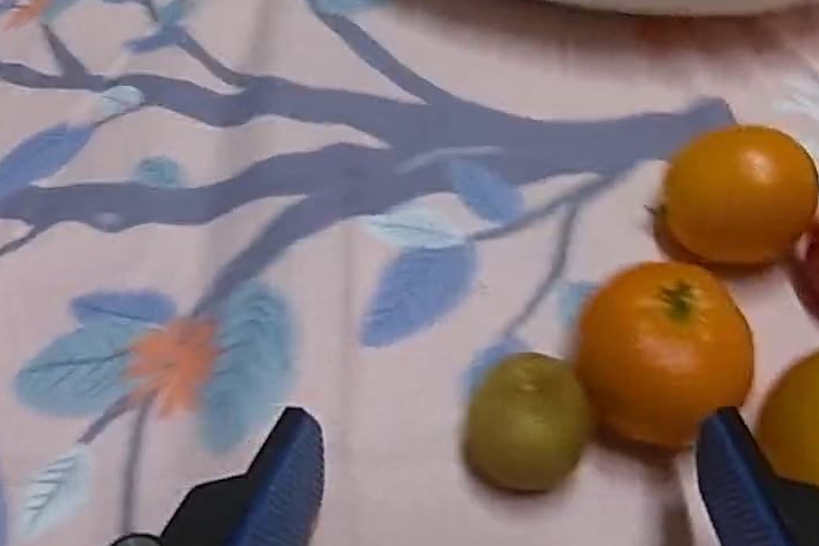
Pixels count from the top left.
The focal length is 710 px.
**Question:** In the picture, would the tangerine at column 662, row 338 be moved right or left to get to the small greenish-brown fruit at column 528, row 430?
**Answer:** left

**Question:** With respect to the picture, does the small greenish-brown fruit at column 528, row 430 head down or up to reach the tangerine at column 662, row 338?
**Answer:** up

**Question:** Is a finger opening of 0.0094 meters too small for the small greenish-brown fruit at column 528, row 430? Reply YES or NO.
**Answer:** YES

